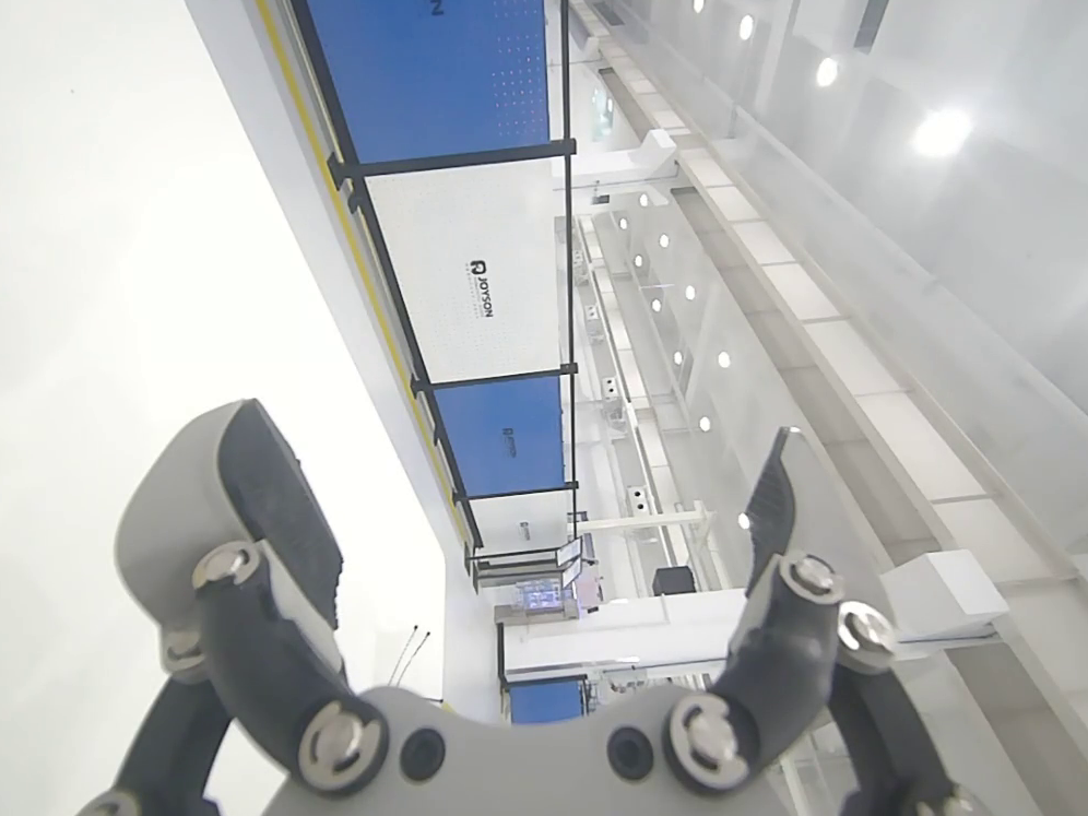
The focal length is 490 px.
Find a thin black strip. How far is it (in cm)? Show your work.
Pixel: (552, 149)
Endpoints: (344, 173), (576, 146)
Apparent size = √((576 - 344)² + (173 - 146)²) = 234 px
Real size ≈ 93.9 cm
Depth = focal length × real size / apparent size = 490 × 93.9 / 234 = 196.6 cm
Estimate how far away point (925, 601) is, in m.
3.064
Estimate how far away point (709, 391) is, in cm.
597.1
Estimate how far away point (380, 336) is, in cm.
240.7
